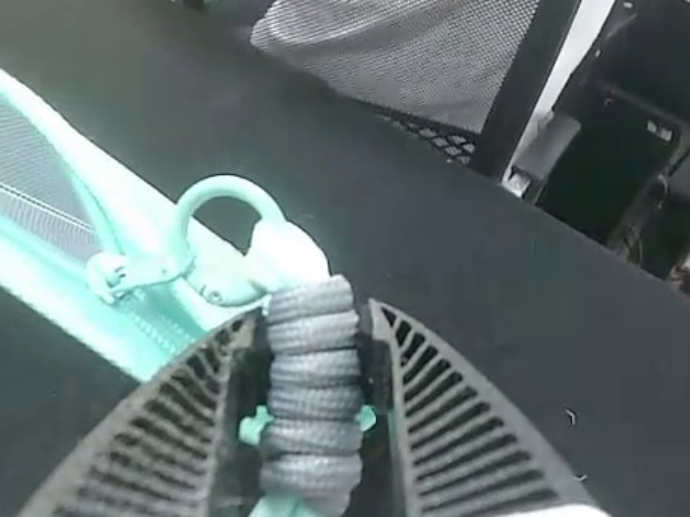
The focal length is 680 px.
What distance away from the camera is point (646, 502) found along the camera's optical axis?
325mm

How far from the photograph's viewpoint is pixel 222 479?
92 mm

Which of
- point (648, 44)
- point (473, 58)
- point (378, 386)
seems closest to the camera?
point (378, 386)

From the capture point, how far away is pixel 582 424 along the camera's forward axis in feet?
1.15

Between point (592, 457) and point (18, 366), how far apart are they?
0.27m

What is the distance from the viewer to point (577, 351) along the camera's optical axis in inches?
15.24

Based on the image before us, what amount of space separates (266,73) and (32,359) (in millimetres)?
303

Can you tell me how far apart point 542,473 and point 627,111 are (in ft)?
5.23

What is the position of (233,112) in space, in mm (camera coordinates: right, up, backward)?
(-79, 103, -481)

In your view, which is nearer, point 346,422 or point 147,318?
point 346,422

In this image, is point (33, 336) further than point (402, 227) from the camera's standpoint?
No

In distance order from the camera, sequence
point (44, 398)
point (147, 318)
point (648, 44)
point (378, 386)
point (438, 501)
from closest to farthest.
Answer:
1. point (438, 501)
2. point (378, 386)
3. point (147, 318)
4. point (44, 398)
5. point (648, 44)

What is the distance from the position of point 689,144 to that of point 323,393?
1609mm

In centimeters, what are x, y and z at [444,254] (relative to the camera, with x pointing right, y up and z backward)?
(6.2, 0.2, -42.4)

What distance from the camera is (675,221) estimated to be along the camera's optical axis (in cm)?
167.0

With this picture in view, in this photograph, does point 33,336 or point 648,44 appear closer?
point 33,336

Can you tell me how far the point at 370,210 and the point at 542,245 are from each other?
0.12 m

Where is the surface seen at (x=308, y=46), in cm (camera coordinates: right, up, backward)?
(-3.9, 22.7, -72.6)

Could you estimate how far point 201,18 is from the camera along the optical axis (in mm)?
574

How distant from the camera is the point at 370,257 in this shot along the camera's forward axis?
0.41 metres

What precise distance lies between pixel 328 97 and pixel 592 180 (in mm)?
1288

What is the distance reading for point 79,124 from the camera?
1.416ft

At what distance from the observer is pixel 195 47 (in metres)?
0.54
